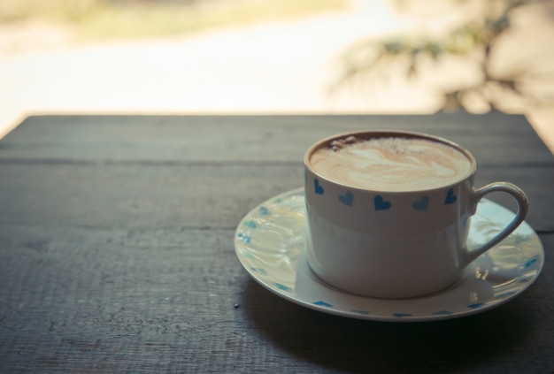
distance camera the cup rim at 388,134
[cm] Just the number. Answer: 48.0
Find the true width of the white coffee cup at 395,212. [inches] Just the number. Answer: 3.0
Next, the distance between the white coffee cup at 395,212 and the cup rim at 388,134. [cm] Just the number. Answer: 9.1
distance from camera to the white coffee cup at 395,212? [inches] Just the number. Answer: 15.7
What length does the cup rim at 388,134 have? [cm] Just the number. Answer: 8.9
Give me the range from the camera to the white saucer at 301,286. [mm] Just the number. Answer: 421
